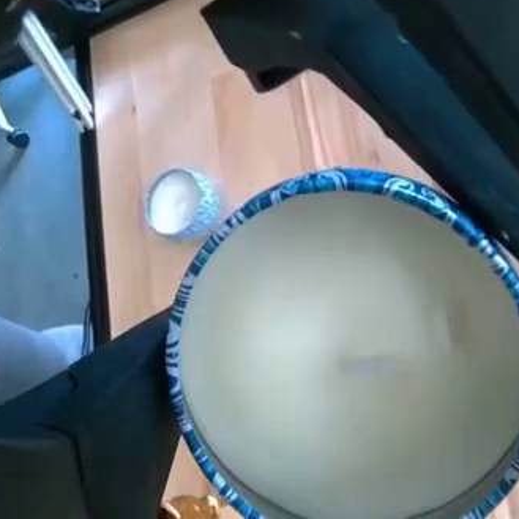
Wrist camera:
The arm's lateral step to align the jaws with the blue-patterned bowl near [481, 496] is 0.02 m to the right.
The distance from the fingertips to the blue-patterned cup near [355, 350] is 0.02 m.
